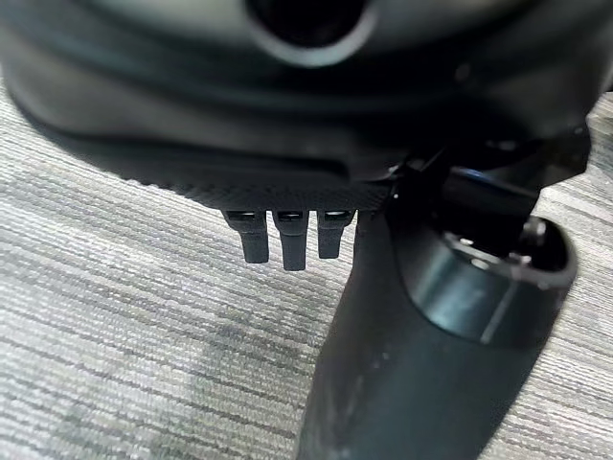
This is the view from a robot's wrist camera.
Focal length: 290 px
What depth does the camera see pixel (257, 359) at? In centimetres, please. approximately 16.1 centimetres
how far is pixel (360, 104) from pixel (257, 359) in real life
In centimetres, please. approximately 14.8 centimetres
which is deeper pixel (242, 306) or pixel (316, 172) pixel (242, 306)
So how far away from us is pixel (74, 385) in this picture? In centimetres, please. approximately 14.0 centimetres
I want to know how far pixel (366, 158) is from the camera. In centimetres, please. approximately 6.1 centimetres
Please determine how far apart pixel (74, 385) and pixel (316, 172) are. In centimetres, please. approximately 16.2 centimetres
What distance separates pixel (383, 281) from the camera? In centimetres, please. approximately 6.5 centimetres
